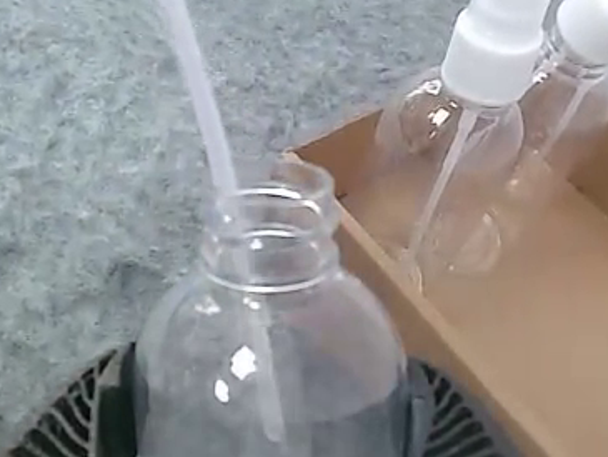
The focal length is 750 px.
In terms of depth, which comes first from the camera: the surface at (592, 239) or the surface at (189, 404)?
the surface at (189, 404)

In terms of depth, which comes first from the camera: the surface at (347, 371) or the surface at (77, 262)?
the surface at (347, 371)

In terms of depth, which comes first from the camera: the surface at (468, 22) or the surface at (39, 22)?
the surface at (468, 22)

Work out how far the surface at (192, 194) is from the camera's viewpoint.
306 mm

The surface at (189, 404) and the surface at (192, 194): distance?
190 mm

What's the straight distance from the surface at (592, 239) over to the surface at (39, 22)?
271 mm

